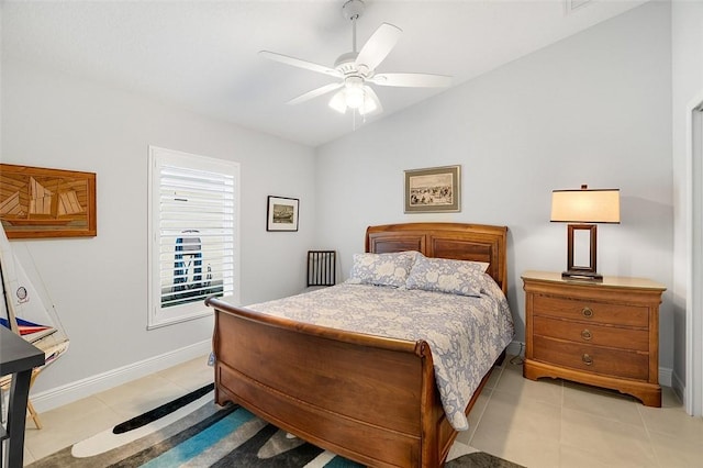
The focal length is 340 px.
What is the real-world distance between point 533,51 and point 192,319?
4.34m

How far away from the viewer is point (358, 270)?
3766 mm

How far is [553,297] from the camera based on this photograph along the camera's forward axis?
2.83m

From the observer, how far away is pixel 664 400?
2.57 metres

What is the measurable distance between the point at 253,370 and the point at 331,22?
248 cm

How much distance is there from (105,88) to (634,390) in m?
4.71

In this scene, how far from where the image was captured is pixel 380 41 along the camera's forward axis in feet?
6.06

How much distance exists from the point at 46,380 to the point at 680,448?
4.17m

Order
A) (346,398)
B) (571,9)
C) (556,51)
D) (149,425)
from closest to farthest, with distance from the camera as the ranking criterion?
(346,398) < (149,425) < (571,9) < (556,51)

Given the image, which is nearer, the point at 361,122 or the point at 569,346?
the point at 569,346

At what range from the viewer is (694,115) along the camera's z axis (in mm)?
2344

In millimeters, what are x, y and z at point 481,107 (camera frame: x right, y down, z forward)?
(1410, -1374, 3662)

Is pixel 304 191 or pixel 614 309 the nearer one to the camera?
pixel 614 309

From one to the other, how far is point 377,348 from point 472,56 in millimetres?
2955

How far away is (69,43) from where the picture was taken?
2238 mm

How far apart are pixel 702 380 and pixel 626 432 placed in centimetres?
69

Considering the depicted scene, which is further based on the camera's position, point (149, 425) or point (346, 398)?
point (149, 425)

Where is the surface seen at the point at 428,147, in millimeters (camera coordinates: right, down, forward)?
(914, -1018, 3990)

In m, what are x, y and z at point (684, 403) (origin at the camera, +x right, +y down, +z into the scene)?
(2.40, 1.22, 2.43)

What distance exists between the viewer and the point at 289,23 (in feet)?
7.80

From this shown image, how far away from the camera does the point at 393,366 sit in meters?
1.68

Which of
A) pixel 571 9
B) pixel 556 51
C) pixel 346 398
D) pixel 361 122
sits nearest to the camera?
pixel 346 398

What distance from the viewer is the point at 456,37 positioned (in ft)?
9.50
